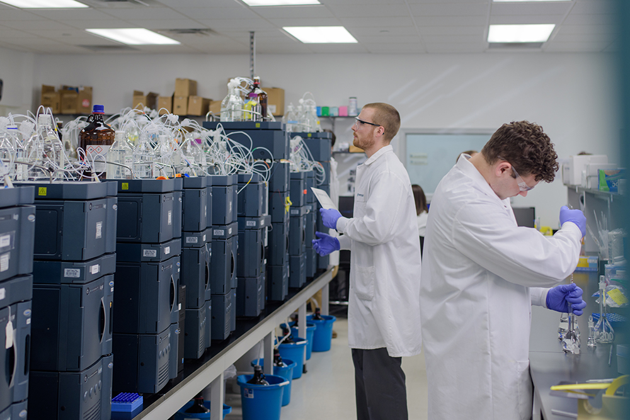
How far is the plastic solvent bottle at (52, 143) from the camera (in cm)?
180.2
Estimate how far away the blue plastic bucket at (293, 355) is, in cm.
348.8
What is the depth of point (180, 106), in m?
6.711
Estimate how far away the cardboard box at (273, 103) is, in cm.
659.8
